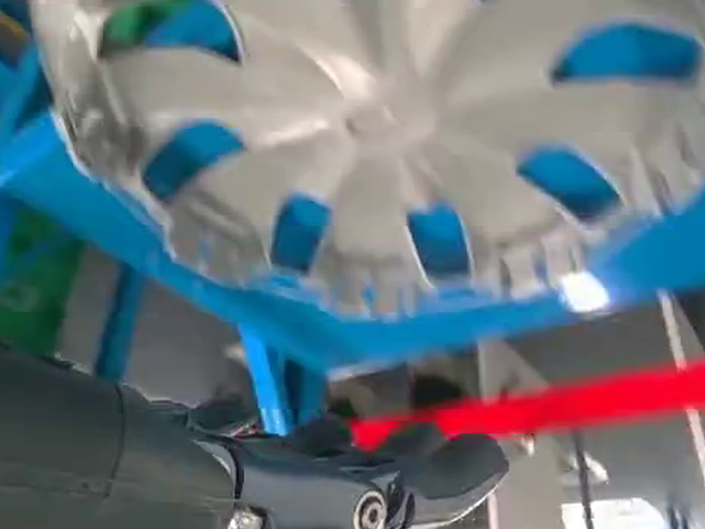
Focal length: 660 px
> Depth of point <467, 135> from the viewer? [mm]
419 millimeters.
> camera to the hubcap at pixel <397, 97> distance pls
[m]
0.397 meters.
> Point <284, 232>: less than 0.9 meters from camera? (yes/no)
Yes.
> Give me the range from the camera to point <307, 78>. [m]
0.388 meters.
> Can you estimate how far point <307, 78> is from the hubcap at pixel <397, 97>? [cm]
5.6 centimeters.
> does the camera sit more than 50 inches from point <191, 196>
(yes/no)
No.
